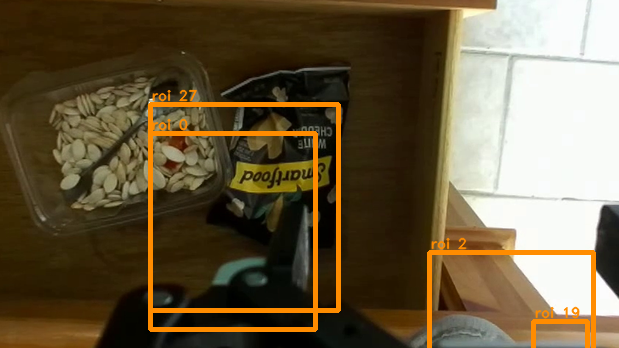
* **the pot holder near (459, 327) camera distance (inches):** 11.8
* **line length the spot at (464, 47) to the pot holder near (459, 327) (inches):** 37.3
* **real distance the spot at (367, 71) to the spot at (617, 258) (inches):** 16.0
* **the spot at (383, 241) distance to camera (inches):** 22.5
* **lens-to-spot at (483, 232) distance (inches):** 23.6
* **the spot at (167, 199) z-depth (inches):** 20.4
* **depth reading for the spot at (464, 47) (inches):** 44.8
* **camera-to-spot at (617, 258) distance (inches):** 5.6
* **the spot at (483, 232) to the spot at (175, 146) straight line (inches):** 13.6
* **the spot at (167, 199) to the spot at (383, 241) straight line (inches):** 8.7
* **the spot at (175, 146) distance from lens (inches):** 20.1
